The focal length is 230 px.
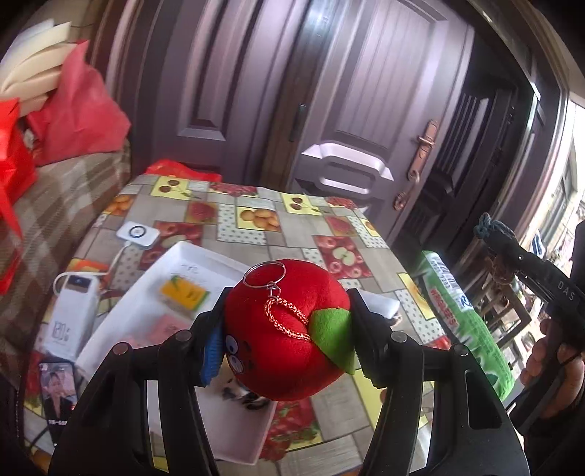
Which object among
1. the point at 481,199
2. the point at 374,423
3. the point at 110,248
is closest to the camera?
the point at 374,423

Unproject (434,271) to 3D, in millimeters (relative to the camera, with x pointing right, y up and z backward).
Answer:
(545, -119, -717)

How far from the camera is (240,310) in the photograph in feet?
0.28

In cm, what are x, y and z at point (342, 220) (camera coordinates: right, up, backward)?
(17.3, 6.3, -72.6)

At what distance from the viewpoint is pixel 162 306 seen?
31.7cm

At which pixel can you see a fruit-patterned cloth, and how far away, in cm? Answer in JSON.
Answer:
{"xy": [256, 220], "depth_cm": 60.3}

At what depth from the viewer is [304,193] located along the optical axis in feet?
3.48

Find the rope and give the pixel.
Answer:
(482, 230)

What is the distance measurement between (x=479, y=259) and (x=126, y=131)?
236.5 centimetres

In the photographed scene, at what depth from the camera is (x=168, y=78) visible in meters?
0.63

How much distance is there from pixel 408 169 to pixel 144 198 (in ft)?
3.89

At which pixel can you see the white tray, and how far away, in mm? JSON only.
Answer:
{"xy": [183, 264], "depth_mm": 404}

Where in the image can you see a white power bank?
[71, 311]

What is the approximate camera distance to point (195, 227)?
1.652 feet

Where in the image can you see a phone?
(59,385)

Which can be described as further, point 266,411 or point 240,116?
point 240,116

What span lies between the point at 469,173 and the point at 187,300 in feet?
6.58

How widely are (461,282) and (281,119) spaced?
1893mm

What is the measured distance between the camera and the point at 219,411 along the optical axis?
8.66 inches

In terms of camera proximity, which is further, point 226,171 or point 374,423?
point 226,171

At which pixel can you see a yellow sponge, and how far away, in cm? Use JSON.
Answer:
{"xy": [185, 293], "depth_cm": 32.3}

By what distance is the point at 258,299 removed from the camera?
0.283ft

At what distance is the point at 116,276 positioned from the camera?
32.5 cm
